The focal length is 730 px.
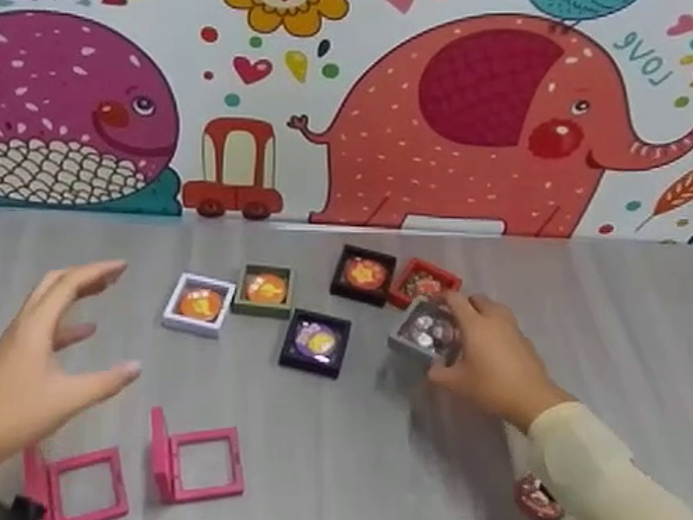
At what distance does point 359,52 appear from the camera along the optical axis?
81.7 centimetres

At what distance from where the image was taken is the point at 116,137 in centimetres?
89.7

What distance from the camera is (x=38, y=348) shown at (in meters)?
0.498

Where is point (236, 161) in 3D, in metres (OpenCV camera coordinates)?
(-0.143, -0.128, 0.931)

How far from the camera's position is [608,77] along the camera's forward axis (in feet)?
2.798

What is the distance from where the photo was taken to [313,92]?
857 mm

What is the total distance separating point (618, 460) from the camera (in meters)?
0.595

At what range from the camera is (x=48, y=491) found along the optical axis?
0.701m

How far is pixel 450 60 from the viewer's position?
83.2cm

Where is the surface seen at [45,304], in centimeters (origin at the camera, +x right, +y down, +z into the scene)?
(-21.6, 3.2, 50.7)

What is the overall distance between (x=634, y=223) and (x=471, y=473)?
45.1cm

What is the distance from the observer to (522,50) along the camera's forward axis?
819 millimetres

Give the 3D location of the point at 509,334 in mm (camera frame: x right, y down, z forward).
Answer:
(153, 70, 705)
